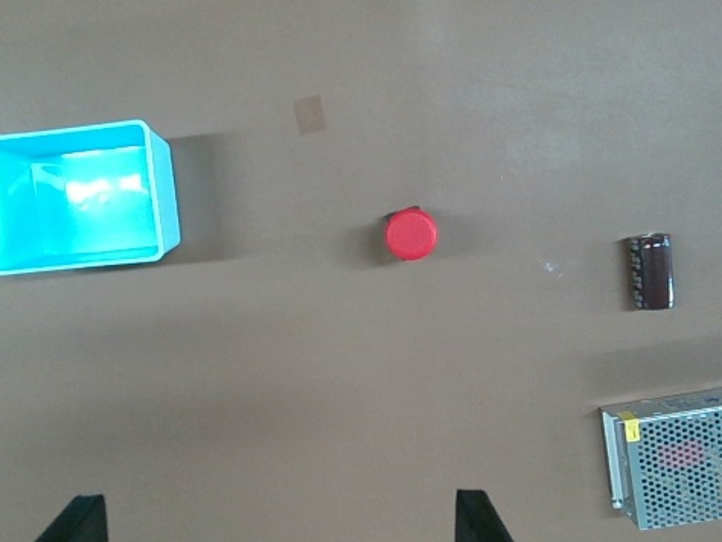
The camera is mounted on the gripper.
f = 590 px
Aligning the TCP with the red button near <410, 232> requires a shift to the right.
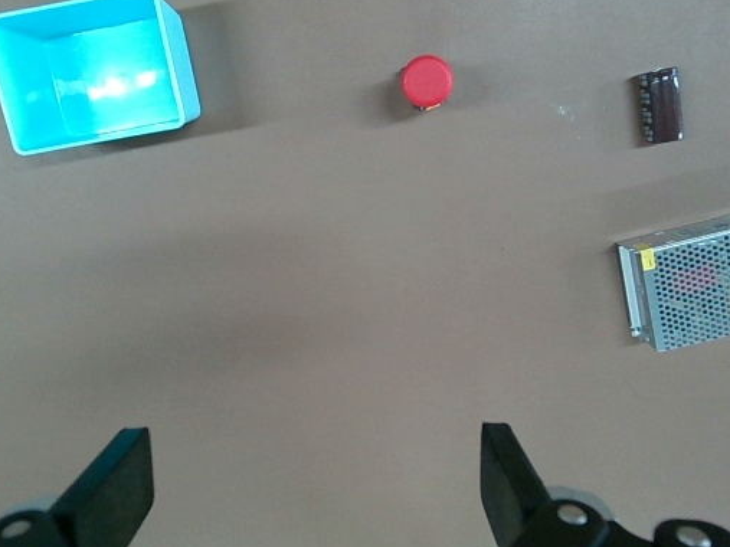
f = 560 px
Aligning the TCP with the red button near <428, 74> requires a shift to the right.
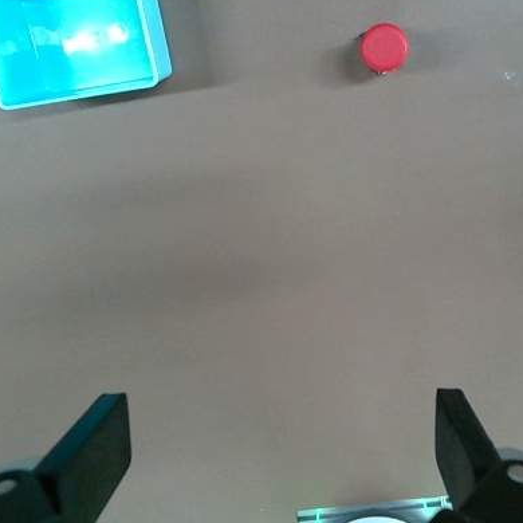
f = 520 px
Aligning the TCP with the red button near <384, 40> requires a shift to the right.
